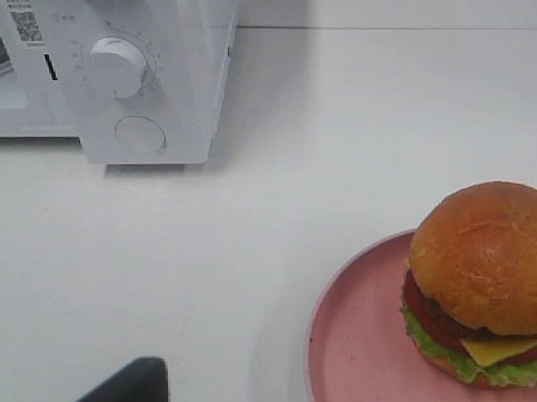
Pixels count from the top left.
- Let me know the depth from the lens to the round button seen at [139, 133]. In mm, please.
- 481 millimetres
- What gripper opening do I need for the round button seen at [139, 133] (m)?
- 0.035 metres
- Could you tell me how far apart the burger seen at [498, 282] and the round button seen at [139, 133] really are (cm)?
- 29.5 centimetres
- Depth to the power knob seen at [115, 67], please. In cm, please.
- 42.4 centimetres
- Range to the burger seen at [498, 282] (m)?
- 0.337 metres
